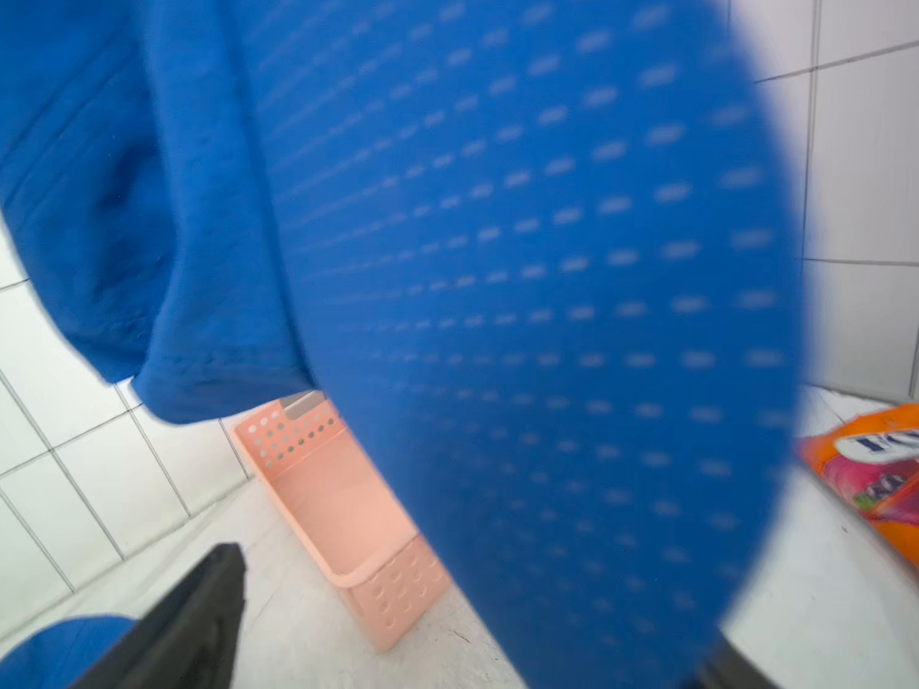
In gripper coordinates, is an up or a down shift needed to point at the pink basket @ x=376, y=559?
Down.
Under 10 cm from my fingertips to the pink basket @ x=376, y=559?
Nope.
